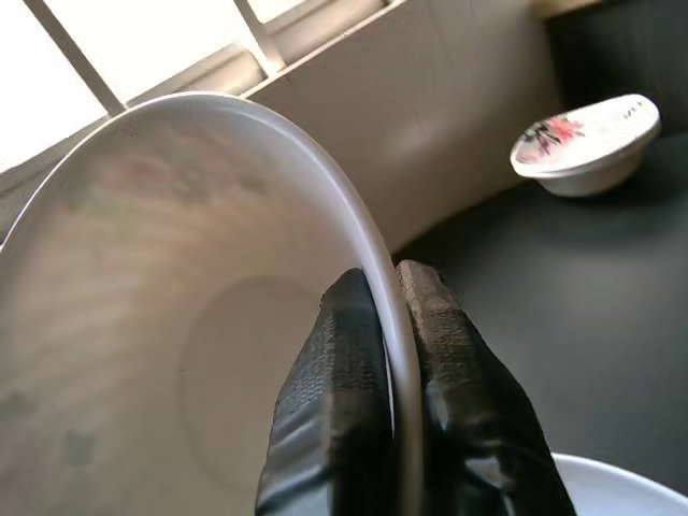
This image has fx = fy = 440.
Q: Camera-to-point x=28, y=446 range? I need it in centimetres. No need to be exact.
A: It's 13cm away.
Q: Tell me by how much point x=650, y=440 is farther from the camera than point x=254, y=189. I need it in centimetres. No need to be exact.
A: That's about 9cm.
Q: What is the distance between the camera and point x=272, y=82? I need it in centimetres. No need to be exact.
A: The depth is 44cm.
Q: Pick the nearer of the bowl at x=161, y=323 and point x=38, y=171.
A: The bowl at x=161, y=323, it seems.
